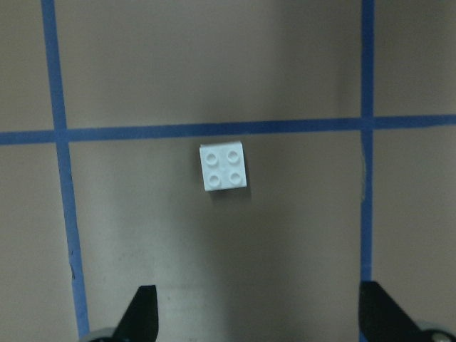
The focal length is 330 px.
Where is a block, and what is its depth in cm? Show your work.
Pixel: (224, 168)
Opposite edges: (220, 143), (225, 189)
Size in the image = sqrt((225 - 220)^2 + (189 - 143)^2) = 46 px
True size: about 3.4 cm
Depth = focal length * true size / size in the image = 330 * 3.4 / 46 = 24.4 cm
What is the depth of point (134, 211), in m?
0.27
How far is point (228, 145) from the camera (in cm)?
24.2
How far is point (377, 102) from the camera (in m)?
0.26
